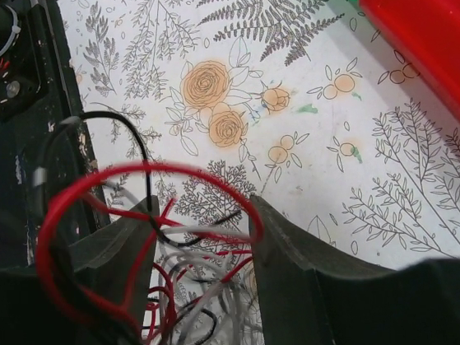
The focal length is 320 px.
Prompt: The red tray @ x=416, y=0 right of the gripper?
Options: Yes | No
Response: Yes

